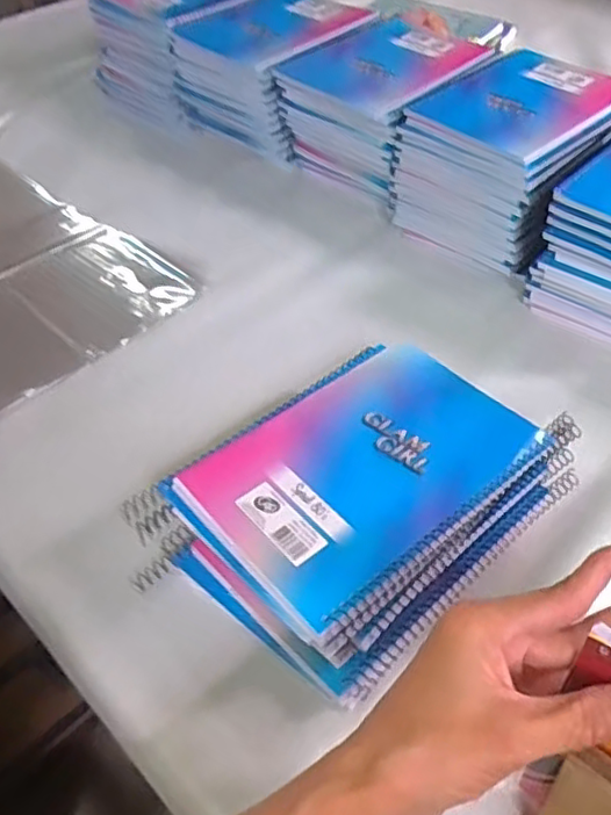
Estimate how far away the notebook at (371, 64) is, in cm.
77.2
